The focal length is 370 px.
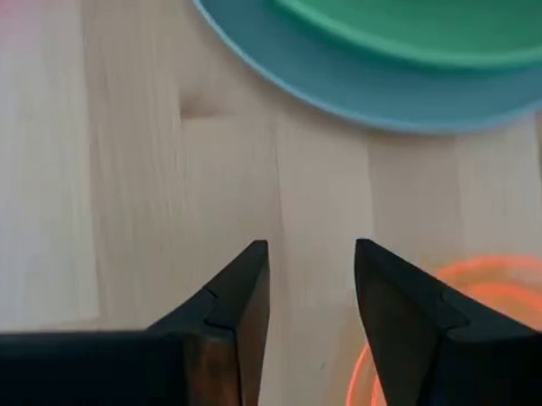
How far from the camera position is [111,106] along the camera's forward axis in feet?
0.62

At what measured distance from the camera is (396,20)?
17.5 centimetres

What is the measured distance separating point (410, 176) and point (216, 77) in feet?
0.38

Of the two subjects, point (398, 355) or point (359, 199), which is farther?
point (359, 199)

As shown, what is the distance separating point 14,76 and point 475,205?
251mm

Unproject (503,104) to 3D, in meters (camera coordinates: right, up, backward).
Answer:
(0.117, 0.050, -0.182)

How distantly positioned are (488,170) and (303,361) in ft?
0.46

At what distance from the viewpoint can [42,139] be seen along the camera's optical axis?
0.614ft

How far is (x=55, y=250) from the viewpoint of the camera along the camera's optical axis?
185 mm

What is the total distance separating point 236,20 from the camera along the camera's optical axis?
0.18 meters

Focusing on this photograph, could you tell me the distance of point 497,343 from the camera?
5.0cm

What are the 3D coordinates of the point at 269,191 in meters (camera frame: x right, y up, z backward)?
(-0.001, 0.006, -0.190)

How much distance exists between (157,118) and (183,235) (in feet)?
0.20

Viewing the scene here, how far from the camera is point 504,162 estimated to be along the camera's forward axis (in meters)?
0.20

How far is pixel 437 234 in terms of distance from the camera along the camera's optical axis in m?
0.19

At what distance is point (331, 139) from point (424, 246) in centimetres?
7.4

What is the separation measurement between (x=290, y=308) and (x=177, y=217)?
0.07 meters

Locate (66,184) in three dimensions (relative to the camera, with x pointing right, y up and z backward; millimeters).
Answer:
(-104, 10, -187)

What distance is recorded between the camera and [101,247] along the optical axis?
0.19 metres

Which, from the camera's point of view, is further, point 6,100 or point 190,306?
point 6,100

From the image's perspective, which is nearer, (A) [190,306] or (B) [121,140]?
(A) [190,306]
